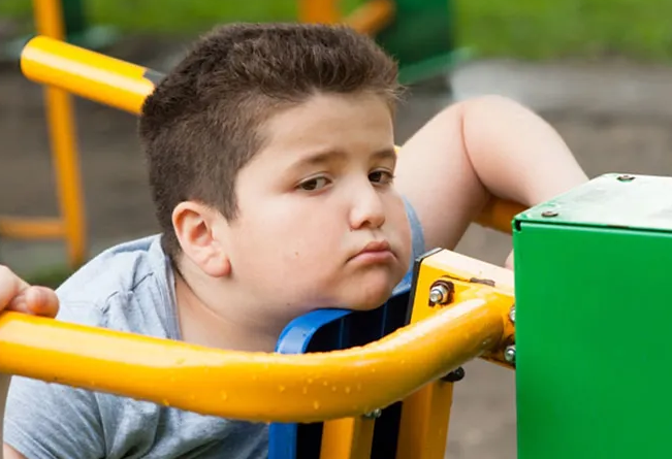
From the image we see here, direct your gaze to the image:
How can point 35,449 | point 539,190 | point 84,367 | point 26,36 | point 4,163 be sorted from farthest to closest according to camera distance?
point 26,36
point 4,163
point 539,190
point 35,449
point 84,367

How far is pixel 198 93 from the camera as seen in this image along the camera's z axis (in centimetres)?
302

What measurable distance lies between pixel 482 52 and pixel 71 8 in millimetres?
1854

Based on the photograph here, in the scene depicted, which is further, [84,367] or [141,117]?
[141,117]

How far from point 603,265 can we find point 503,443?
4.40m

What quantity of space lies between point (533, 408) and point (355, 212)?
1.41 feet

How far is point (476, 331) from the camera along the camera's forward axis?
2.41 meters

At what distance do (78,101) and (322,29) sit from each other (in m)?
9.76

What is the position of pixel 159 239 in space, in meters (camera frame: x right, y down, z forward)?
(-0.17, 0.01, 3.29)

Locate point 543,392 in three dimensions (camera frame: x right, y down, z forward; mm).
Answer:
(148, 116, 2371)

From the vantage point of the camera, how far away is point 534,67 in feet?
42.5

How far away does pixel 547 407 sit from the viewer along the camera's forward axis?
7.78ft

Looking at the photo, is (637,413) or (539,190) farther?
(539,190)

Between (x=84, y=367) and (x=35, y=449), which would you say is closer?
(x=84, y=367)

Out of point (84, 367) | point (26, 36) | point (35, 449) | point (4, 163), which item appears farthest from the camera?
point (26, 36)

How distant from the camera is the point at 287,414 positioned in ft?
7.11

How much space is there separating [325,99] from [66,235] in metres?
6.02

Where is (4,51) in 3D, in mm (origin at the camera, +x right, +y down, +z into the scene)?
(-1428, -770, 14382)

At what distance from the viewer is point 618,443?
233 centimetres

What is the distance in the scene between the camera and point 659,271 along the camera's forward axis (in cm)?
224

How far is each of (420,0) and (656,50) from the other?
138cm

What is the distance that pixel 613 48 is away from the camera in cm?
1367

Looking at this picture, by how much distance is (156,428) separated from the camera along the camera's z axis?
2936mm
